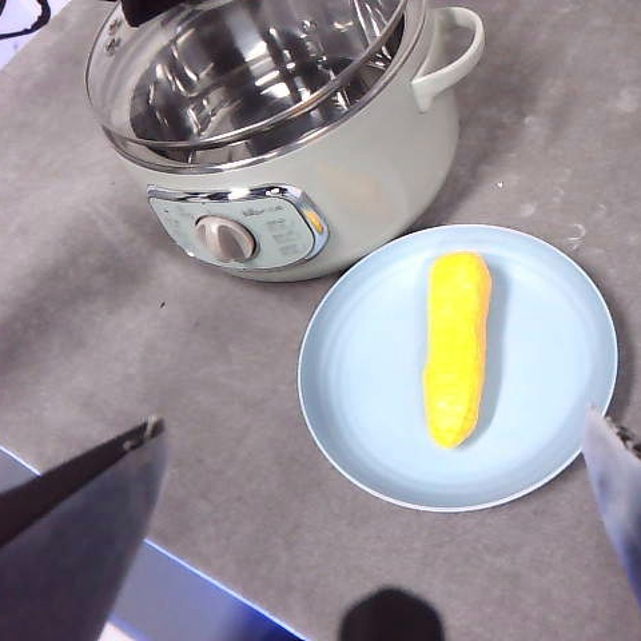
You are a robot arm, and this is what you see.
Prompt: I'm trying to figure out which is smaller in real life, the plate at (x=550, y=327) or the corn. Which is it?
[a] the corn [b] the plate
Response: [a]

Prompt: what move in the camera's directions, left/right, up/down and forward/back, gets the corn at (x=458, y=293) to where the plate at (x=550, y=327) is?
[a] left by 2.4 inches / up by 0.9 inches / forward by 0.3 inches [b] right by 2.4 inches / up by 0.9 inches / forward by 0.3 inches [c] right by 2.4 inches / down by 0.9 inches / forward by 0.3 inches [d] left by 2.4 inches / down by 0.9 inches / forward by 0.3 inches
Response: [c]

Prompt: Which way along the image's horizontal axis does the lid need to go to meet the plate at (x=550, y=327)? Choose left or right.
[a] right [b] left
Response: [a]

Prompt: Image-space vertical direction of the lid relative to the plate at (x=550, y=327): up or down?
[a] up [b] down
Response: [a]

